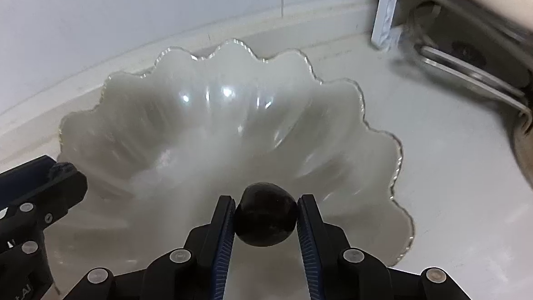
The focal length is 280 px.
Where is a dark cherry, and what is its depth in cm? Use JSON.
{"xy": [265, 216], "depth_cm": 11.1}
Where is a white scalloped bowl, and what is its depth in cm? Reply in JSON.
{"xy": [179, 136], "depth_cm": 26.4}
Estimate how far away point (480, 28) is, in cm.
19.6
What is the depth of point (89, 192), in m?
0.21
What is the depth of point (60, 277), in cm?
13.5
